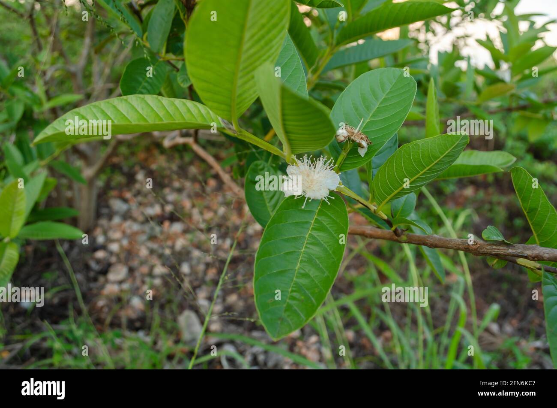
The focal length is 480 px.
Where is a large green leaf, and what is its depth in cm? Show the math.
Position in the image: (135, 116)
Endpoints: (38, 135), (213, 113)
Apparent size = sqrt((213 - 38)^2 + (135 - 113)^2) = 176 px
Physical size ≈ 8.1 cm
Distance = focal length * physical size / apparent size = 480 * 8.1 / 176 = 22.1 cm
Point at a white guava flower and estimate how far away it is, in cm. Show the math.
Position in the image: (311, 179)
Endpoints: (282, 183), (337, 174)
Apparent size = sqrt((337 - 282)^2 + (183 - 174)^2) = 56 px
Physical size ≈ 3.0 cm
Distance = focal length * physical size / apparent size = 480 * 3.0 / 56 = 25.7 cm
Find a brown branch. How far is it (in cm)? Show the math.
Position in the image: (206, 158)
Endpoints: (170, 135), (243, 194)
Apparent size = sqrt((243 - 170)^2 + (194 - 135)^2) = 94 px
Physical size ≈ 8.5 cm
Distance = focal length * physical size / apparent size = 480 * 8.5 / 94 = 43.4 cm
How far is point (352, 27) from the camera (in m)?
0.34
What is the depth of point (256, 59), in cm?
21.1
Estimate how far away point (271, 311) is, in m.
0.23
